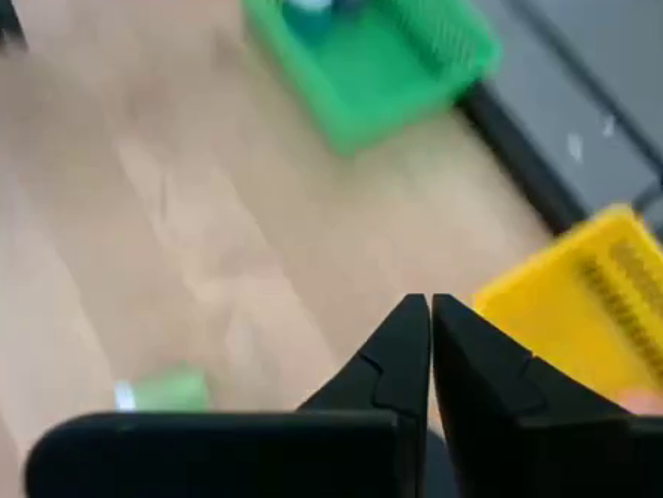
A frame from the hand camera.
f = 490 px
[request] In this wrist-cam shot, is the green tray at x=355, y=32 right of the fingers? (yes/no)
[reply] no
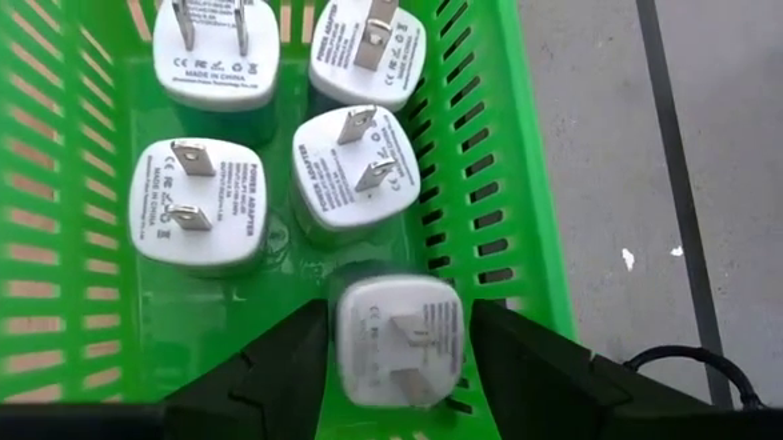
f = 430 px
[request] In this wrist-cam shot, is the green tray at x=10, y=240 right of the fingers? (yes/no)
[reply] no
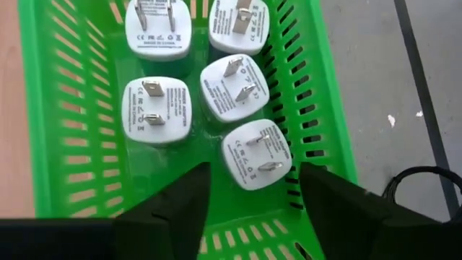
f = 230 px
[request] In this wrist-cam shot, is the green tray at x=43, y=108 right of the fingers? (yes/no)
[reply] no
